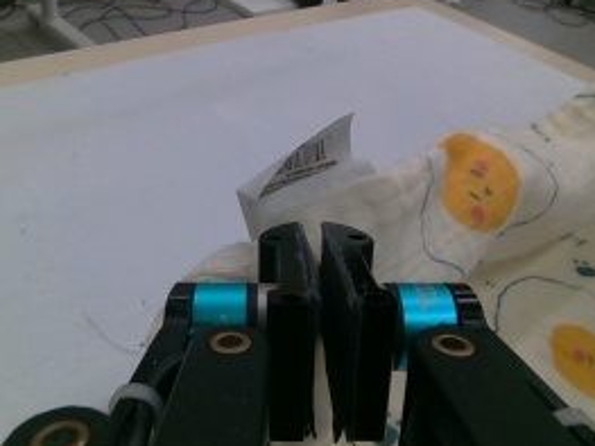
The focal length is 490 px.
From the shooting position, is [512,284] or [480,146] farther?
[512,284]

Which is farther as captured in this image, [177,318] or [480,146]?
[480,146]

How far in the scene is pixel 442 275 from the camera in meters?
0.188

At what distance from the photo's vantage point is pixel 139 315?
7.79 inches

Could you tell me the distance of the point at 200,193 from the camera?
0.262 m

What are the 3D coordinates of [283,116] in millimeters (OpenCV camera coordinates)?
(-10, -72, 337)

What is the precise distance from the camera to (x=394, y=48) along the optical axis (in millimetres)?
457

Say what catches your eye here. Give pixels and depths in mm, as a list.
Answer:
- barcode (308, 168): 141 mm

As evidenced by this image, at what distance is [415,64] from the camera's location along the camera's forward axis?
1.438 ft

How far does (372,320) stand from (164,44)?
0.377m

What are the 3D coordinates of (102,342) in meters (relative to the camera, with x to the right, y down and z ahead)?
(-0.076, 0.047, 0.185)

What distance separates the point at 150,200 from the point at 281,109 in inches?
5.09

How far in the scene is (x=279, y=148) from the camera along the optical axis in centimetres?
30.6

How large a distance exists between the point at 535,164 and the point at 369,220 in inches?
4.03

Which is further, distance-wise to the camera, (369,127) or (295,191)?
(369,127)

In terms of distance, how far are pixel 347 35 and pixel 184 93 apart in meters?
0.196

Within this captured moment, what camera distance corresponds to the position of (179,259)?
225 millimetres

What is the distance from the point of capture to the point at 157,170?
270 mm
